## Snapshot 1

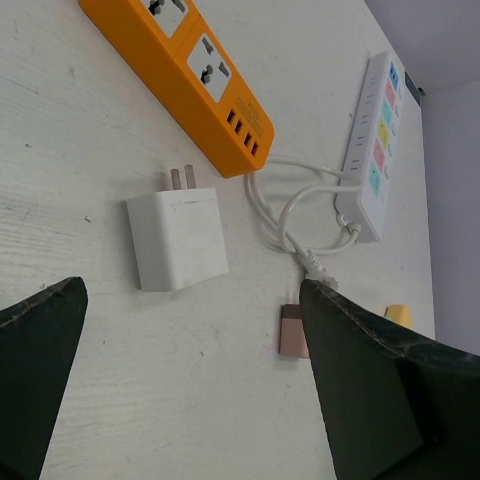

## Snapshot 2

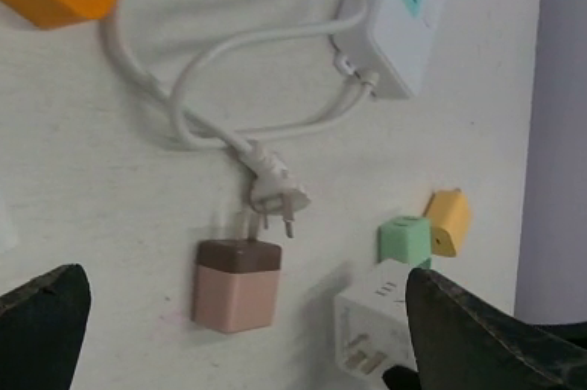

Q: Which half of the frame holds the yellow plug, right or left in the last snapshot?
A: right
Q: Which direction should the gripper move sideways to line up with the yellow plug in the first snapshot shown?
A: left
